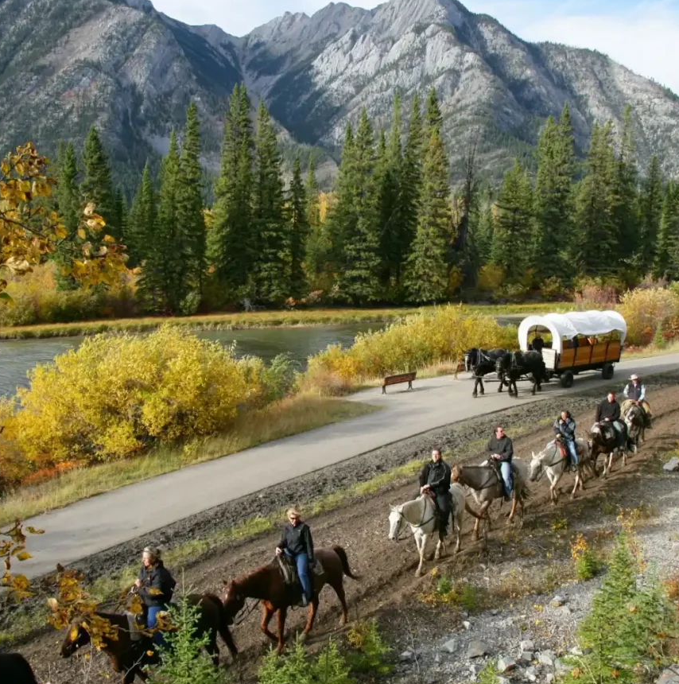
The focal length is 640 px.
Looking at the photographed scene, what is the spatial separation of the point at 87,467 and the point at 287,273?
46943mm

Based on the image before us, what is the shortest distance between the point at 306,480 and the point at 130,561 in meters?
5.19

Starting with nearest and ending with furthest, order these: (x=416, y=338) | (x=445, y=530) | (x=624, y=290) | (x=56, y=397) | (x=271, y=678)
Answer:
1. (x=271, y=678)
2. (x=445, y=530)
3. (x=56, y=397)
4. (x=416, y=338)
5. (x=624, y=290)

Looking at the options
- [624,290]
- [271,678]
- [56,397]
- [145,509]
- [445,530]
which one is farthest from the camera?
[624,290]

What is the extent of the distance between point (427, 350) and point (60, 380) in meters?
19.0

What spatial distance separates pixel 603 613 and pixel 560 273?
65765mm

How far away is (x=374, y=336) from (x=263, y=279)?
108 feet

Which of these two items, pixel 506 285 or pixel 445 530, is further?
pixel 506 285

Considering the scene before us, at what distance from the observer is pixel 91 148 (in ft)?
201

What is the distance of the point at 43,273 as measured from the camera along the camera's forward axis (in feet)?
189

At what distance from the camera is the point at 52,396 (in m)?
18.1

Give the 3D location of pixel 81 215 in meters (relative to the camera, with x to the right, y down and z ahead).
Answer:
(-1.34, -0.66, 3.36)

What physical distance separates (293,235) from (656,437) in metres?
49.5

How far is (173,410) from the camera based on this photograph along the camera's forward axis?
732 inches

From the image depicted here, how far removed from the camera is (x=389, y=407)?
2352 cm

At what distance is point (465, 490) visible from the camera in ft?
44.8

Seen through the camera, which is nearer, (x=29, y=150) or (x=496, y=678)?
(x=29, y=150)

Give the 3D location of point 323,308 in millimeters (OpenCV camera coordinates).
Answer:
(-1613, -3283, 63939)

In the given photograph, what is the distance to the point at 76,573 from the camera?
366 cm

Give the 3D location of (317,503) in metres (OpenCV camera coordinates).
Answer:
(-0.49, 3.65, 14.28)

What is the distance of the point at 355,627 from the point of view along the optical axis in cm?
919

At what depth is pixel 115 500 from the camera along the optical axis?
1475 centimetres
